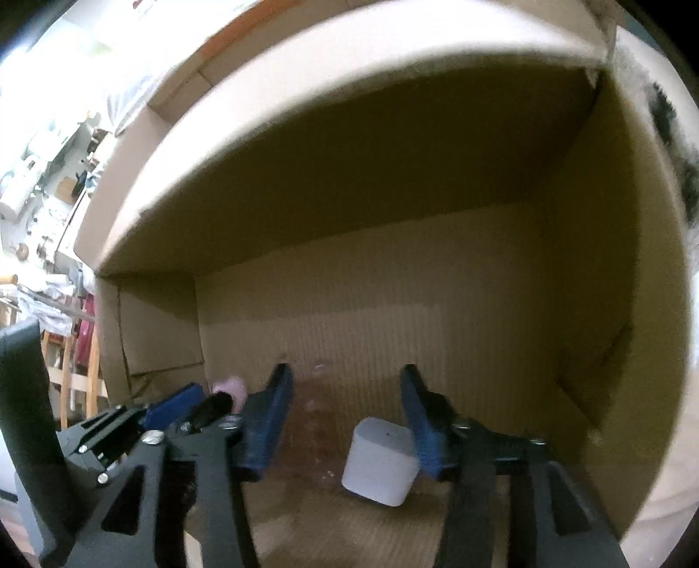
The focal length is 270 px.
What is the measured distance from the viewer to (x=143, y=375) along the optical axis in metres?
0.17

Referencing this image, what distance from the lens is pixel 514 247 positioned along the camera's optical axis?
0.12 metres

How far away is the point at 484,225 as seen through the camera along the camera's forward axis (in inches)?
4.83

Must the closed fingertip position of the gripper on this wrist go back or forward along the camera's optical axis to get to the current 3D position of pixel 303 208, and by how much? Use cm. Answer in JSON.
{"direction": "back", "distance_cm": 1.9}

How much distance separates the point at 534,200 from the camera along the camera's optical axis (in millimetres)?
105

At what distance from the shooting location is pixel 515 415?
116 millimetres

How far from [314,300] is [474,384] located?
4.21 inches

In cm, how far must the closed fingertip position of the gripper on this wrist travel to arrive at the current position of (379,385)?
2.9

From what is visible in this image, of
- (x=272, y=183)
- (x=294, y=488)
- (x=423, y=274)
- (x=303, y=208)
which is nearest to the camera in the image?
(x=272, y=183)

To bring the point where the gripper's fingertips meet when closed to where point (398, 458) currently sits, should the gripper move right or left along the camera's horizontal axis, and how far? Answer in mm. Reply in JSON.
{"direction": "right", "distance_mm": 25}

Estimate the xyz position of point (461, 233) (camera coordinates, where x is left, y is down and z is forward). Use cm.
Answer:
(-5.9, -3.6, 12.8)

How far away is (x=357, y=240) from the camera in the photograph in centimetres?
15.4

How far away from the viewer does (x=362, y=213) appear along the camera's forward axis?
0.411 ft

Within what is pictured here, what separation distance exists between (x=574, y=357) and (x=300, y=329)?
0.16 meters

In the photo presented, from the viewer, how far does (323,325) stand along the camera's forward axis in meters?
0.17

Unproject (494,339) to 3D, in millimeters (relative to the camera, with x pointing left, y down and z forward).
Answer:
(-75, 19, 123)

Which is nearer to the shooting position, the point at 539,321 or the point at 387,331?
the point at 539,321

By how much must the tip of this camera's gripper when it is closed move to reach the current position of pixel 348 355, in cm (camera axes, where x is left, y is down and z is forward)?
(0.1, -0.5, 2.9)

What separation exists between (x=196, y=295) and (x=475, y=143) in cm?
24.5

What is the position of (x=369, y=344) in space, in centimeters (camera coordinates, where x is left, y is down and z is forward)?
(-1.2, 2.4, 15.3)

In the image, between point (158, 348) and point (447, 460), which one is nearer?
point (447, 460)

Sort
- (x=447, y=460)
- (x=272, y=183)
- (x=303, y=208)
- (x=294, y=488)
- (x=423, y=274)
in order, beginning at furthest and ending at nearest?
(x=294, y=488)
(x=423, y=274)
(x=303, y=208)
(x=272, y=183)
(x=447, y=460)

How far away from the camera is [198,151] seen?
71mm

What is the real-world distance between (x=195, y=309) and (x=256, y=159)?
200mm

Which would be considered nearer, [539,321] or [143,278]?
[539,321]

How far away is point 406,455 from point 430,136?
0.449 ft

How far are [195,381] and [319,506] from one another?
155 millimetres
